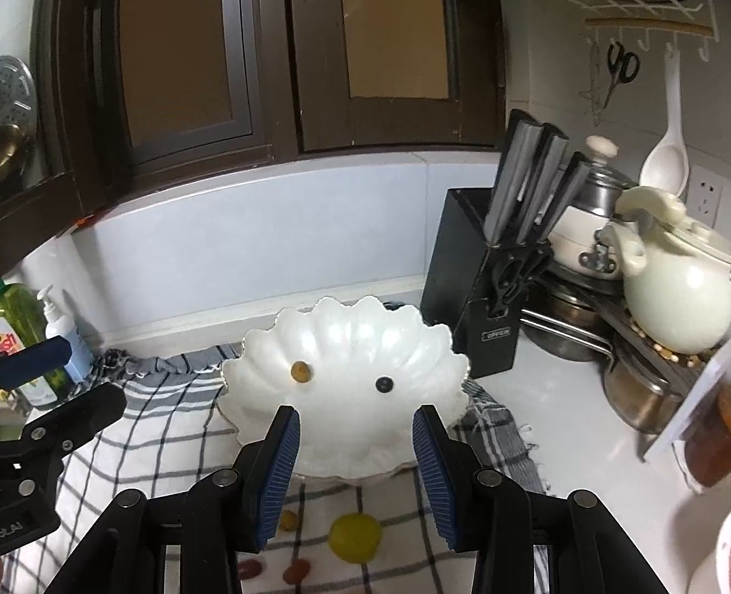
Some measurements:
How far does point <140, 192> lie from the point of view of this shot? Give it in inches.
~17.2 in
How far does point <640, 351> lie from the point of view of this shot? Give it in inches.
~11.0 in
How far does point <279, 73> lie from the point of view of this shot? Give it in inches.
~15.8 in
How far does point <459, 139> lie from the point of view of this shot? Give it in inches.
~20.3 in
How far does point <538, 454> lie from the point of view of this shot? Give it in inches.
~12.4 in
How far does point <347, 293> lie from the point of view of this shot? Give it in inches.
~21.0 in
